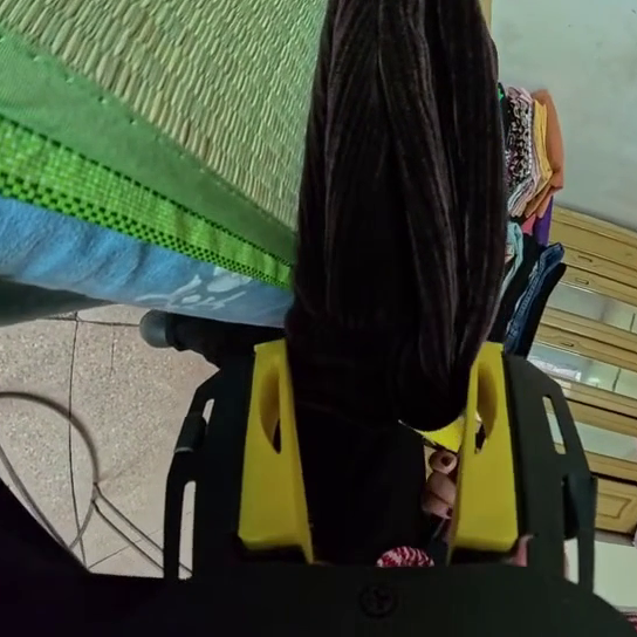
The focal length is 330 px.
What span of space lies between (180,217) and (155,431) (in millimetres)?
935

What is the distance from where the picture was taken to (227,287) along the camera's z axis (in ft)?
0.564

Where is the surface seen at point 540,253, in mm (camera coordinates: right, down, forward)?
(609, -198, 778)

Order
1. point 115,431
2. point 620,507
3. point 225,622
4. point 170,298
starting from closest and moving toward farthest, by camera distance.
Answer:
point 225,622 → point 170,298 → point 115,431 → point 620,507

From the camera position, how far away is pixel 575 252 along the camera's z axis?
1.423 metres

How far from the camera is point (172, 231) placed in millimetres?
115

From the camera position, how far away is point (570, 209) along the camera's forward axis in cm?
146.9

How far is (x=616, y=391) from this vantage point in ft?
4.308

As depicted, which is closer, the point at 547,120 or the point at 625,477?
the point at 547,120

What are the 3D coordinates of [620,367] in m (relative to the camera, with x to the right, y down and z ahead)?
(1.643, 0.231, 1.299)

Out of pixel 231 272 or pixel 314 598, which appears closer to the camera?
pixel 314 598

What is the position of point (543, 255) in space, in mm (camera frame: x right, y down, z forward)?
(617, -191, 771)

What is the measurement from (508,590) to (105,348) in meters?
0.827

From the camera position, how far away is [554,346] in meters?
1.474

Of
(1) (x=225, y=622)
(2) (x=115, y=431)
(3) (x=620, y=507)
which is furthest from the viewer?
(3) (x=620, y=507)

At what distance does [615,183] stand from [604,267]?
49.6 centimetres

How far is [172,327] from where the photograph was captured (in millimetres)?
711

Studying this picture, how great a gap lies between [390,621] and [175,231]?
129mm

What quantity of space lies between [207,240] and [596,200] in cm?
195.9

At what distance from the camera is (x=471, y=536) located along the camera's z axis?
53 millimetres

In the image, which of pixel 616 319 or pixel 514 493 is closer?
pixel 514 493

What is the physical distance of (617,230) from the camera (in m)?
1.317

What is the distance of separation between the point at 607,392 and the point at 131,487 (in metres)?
2.201
